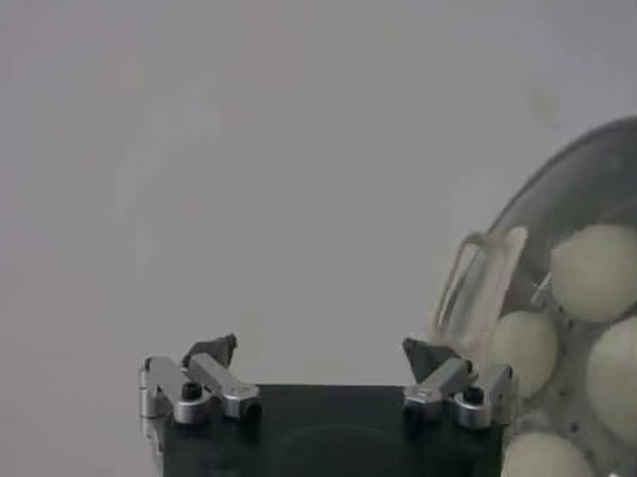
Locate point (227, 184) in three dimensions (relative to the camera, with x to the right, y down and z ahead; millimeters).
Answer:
(-141, -83, 661)

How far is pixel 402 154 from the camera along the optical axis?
0.67 metres

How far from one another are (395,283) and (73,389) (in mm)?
500

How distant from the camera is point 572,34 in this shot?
0.70m

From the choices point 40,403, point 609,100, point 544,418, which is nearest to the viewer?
point 544,418

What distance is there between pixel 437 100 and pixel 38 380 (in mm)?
742

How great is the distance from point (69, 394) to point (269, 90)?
0.55 m

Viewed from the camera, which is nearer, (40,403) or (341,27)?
(40,403)

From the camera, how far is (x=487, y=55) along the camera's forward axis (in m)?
0.70

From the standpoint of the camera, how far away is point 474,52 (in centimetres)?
69.8

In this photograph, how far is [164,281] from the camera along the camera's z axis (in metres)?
0.64

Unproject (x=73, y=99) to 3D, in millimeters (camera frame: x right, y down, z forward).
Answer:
(-394, -224, 672)

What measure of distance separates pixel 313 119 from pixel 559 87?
15.49 inches

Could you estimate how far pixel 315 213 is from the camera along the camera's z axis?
0.66 meters

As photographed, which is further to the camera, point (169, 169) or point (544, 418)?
point (169, 169)

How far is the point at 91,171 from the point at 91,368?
30.1cm

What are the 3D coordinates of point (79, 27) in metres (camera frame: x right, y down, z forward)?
(-0.392, -0.345, 0.686)

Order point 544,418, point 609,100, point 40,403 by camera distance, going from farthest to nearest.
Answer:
point 609,100
point 40,403
point 544,418

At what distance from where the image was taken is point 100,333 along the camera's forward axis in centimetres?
62.1

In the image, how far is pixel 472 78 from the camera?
0.69 m

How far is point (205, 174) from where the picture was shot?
0.66 m

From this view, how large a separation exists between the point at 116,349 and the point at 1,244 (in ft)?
0.80
